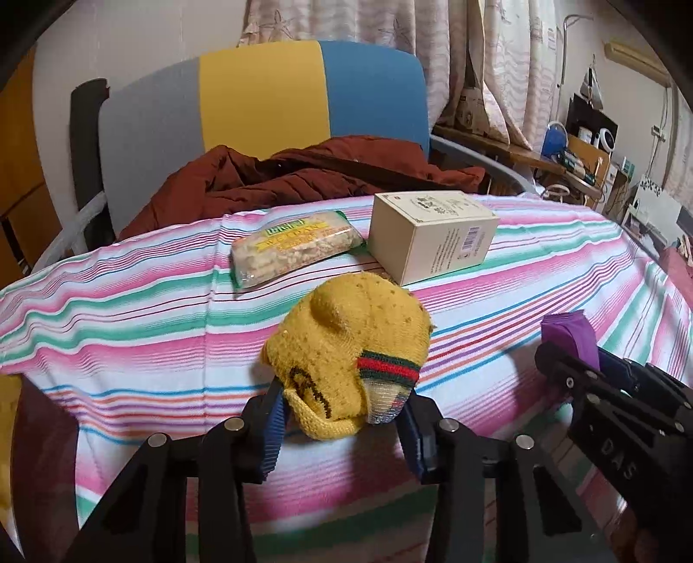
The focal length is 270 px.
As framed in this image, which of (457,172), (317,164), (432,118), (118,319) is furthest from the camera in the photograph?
(432,118)

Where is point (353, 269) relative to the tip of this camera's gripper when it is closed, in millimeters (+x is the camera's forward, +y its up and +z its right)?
(63, 59, 10)

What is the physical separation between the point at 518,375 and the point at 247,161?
0.465m

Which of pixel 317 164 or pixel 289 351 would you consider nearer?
pixel 289 351

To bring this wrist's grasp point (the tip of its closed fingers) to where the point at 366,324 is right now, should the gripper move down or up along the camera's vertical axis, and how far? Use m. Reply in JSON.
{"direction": "up", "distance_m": 0.027}

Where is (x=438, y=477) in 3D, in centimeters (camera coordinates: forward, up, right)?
(6.3, -5.2, 2.9)

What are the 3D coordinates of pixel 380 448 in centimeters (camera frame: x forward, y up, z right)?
(10.5, -6.5, 1.8)

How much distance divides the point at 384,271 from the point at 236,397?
13.2 centimetres

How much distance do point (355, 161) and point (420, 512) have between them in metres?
0.429

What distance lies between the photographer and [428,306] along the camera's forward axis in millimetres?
169

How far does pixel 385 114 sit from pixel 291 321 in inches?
33.72

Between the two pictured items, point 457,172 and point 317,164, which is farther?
point 457,172

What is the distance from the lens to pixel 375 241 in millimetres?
196

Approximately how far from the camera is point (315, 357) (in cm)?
9.4

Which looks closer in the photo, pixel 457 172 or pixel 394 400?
pixel 394 400

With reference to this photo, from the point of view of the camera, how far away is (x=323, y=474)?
0.321 feet

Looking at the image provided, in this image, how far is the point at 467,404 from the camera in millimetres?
118

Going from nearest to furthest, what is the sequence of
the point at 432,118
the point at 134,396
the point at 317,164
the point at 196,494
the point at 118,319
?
the point at 196,494 < the point at 134,396 < the point at 118,319 < the point at 317,164 < the point at 432,118

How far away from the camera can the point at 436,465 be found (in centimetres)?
6.4

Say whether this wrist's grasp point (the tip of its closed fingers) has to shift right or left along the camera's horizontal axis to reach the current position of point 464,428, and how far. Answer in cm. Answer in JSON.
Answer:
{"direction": "right", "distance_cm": 4.0}

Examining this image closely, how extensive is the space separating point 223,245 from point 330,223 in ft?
0.322

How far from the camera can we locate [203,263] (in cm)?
20.1

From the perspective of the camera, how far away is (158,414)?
10.7cm

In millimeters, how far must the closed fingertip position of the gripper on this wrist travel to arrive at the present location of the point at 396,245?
92

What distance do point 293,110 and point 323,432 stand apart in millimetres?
800

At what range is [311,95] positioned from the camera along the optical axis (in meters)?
0.598

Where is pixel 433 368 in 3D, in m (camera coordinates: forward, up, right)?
(0.135, -0.036, 0.050)
